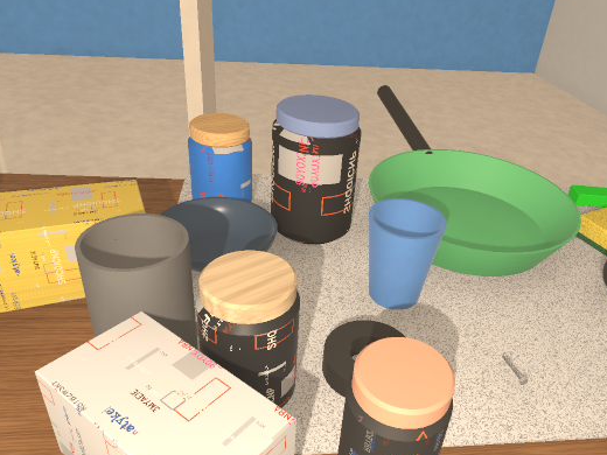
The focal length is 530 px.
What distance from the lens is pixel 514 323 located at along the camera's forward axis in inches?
18.48

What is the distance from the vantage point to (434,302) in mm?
491

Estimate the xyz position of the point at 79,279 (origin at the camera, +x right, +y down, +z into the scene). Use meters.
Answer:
(-0.183, 0.043, 0.468)

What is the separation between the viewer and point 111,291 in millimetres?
350

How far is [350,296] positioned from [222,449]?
24.1 centimetres

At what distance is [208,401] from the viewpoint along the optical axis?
0.979 ft

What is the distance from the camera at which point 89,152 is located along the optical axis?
93.41 inches

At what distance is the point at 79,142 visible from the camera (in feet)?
8.016

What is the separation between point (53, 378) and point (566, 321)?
418mm

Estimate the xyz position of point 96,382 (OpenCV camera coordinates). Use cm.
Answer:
(-11.3, 8.6, 30.9)

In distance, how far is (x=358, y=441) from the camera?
28.7 centimetres

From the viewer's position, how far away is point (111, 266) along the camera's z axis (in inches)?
16.02

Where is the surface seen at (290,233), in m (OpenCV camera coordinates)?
(-0.012, 0.007, 0.558)

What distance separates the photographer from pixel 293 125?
1.639 ft
